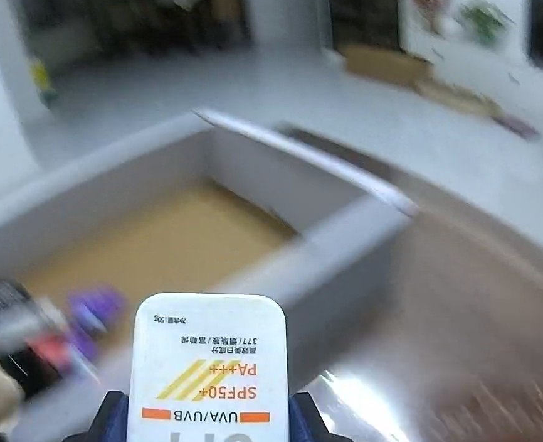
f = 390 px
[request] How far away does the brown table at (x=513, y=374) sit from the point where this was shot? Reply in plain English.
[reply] 29.4 centimetres or so.
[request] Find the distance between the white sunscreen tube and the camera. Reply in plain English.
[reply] That's 9.6 centimetres.
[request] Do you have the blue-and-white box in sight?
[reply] no
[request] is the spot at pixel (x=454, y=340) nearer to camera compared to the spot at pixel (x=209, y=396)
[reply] no
